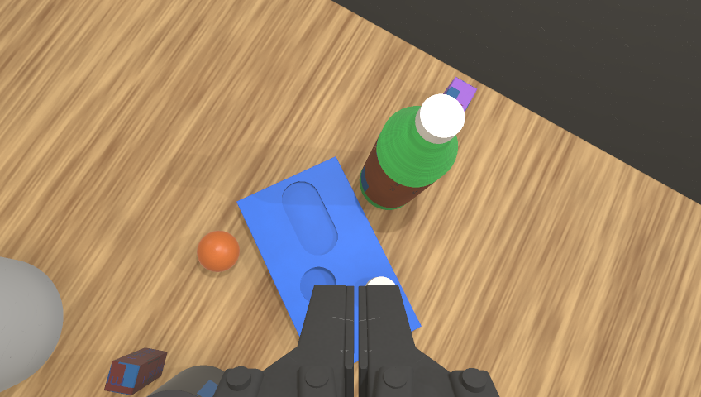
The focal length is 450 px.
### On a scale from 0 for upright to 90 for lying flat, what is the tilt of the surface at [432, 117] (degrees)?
roughly 90°

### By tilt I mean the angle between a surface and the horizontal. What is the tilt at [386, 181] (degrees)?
roughly 90°

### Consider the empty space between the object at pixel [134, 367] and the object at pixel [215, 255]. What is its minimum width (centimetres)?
roughly 8.5 centimeters

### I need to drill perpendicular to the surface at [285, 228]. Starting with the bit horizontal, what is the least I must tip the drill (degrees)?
roughly 90°

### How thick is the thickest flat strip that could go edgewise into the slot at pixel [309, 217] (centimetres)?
roughly 3.8 centimeters

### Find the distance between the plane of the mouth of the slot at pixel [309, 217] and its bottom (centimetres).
roughly 0.4 centimeters

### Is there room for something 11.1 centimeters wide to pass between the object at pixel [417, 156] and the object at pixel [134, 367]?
yep

